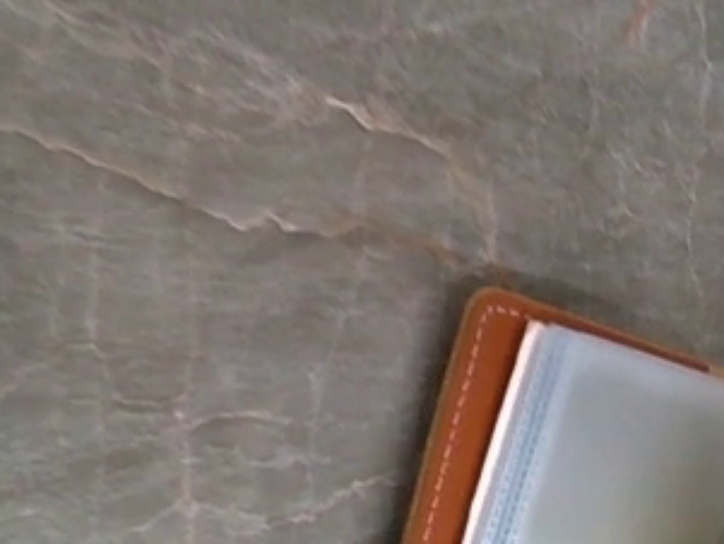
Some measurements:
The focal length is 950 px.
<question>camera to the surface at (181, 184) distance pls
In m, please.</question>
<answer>Approx. 0.150 m.</answer>
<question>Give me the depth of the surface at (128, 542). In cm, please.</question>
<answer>Approx. 14.8 cm.</answer>
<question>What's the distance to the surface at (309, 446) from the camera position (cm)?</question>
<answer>Approx. 16.1 cm.</answer>
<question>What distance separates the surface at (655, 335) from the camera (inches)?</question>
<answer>Approx. 7.6 in.</answer>
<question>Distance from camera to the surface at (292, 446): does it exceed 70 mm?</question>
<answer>Yes.</answer>
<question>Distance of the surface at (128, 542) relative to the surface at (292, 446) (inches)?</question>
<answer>Approx. 1.2 in.</answer>
